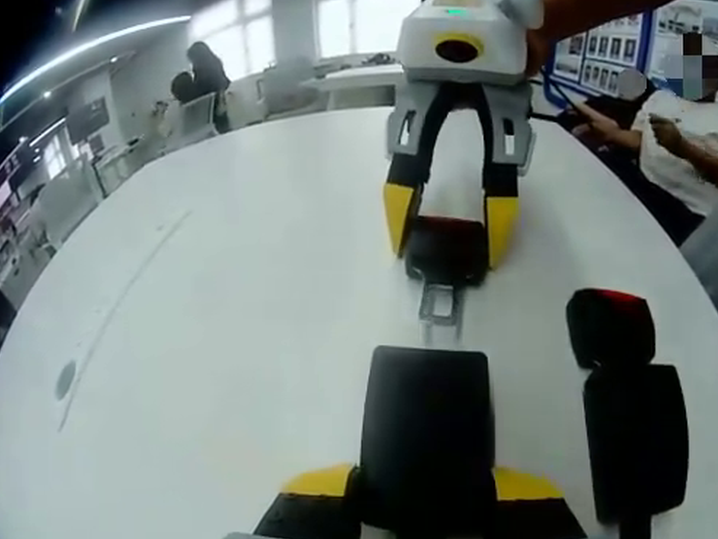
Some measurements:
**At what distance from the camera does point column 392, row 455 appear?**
8.9cm.

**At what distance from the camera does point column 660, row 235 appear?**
22.4cm.

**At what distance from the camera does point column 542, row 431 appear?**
11.3cm.

